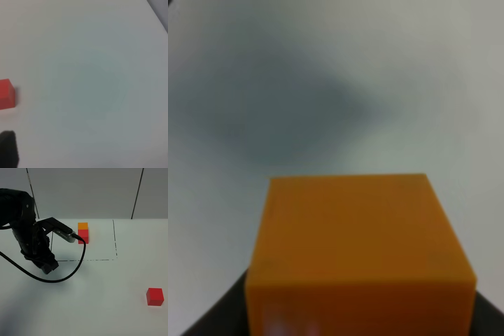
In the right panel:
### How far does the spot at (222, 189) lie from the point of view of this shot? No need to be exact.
24 cm.

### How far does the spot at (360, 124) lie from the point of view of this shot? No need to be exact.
23 cm.

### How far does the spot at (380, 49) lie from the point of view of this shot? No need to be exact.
22 cm.

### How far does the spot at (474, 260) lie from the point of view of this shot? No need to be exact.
26 cm.

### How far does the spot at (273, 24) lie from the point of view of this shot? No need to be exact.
21 cm.

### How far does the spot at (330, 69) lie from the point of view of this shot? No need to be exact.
22 cm.

